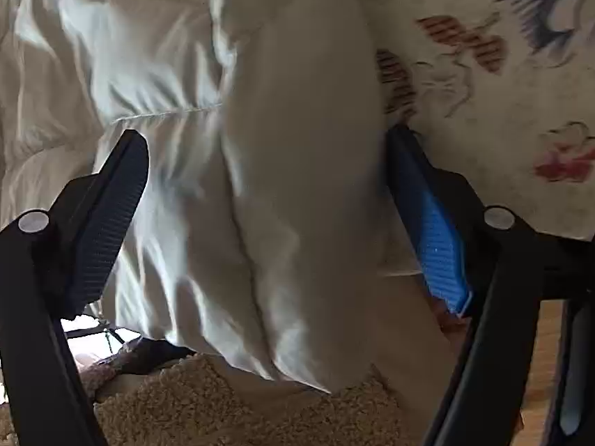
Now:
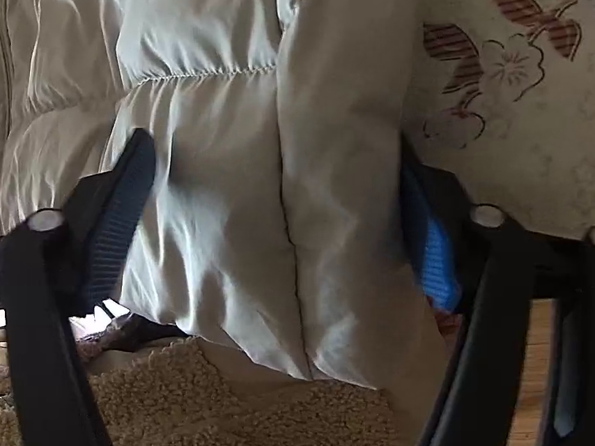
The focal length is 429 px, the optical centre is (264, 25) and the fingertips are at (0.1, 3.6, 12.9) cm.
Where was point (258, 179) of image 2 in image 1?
[212, 203]
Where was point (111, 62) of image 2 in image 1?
[88, 104]
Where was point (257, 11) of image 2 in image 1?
[200, 56]
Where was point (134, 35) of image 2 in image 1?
[103, 80]
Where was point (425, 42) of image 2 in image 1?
[375, 63]
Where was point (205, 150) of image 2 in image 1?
[168, 179]
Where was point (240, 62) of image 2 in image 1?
[191, 102]
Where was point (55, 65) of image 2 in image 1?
[40, 109]
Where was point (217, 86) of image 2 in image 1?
[175, 123]
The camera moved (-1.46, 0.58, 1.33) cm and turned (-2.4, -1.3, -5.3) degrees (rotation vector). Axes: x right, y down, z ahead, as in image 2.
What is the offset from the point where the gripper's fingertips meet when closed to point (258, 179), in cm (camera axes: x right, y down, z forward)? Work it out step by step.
In image 1: (212, 203)
Lens distortion: too large to triangulate
Depth by eye ≈ 9.7 cm
Right of the camera = (x − centre x) × depth / focal length = (258 − 264) × 9.7 / 429 = -0.1 cm
Down from the camera = (y − centre y) × depth / focal length = (179 − 25) × 9.7 / 429 = 3.5 cm
Offset = (right, down, depth) − fingertips = (-0.1, 3.5, 9.7) − (0.1, 3.6, 12.9) = (-0.2, -0.1, -3.2) cm
Would closing now pinch that exact spot? maybe
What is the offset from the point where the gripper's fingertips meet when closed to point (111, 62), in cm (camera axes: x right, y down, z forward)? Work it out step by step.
In image 1: (88, 104)
Lens distortion: too large to triangulate
Depth by eye ≈ 19.8 cm
Right of the camera ≈ -7.4 cm
Down from the camera ≈ 1.8 cm
Offset = (right, down, depth) − fingertips = (-7.4, 1.8, 19.8) − (0.1, 3.6, 12.9) = (-7.5, -1.8, 6.9) cm
Would closing now pinch that exact spot? no
